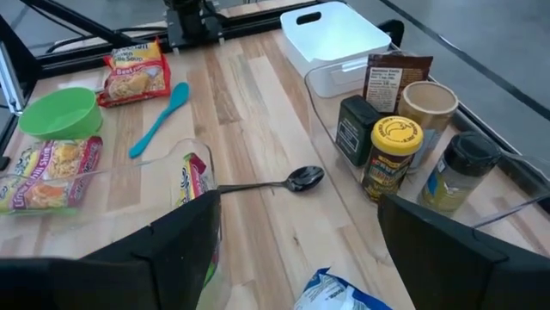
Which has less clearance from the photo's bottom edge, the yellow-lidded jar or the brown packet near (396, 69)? The yellow-lidded jar
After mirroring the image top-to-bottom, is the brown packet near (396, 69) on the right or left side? Right
